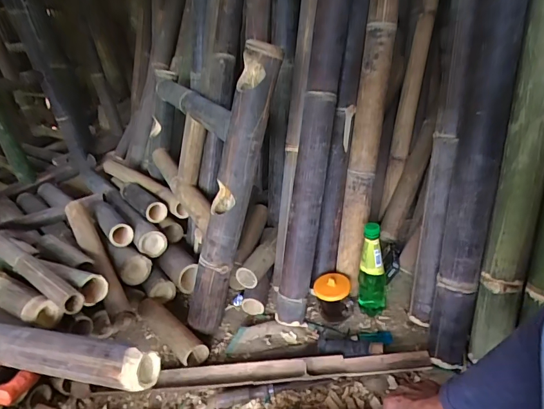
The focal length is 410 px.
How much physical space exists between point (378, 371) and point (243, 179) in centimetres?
43.7

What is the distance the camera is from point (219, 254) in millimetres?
828

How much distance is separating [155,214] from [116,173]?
48.8 cm

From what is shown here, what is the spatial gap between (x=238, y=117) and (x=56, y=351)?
0.491m

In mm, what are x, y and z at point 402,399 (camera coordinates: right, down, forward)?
(186, 278, 580)

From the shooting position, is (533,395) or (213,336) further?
(213,336)

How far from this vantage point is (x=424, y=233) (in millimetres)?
791

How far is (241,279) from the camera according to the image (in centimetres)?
91.7

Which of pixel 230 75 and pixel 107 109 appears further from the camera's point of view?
pixel 107 109

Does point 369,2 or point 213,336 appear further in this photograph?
point 213,336

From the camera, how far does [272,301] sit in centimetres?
98.4

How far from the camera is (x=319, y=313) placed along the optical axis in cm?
91.4

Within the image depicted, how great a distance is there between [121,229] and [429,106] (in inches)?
36.34

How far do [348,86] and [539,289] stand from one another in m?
0.515

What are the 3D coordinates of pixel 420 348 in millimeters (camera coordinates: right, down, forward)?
(287, 279, 788)

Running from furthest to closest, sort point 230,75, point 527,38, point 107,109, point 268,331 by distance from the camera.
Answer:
point 107,109
point 230,75
point 268,331
point 527,38

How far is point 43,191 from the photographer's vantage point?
63.33 inches

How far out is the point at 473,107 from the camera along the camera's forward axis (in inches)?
26.86

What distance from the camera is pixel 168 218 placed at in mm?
1110

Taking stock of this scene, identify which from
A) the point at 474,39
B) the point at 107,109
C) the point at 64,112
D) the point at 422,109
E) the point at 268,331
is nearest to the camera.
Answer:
the point at 474,39

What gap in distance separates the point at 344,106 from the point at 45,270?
695mm

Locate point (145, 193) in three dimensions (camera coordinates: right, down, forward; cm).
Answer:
(-36.3, -3.2, 117.0)

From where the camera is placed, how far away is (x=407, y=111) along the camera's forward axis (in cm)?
112.0
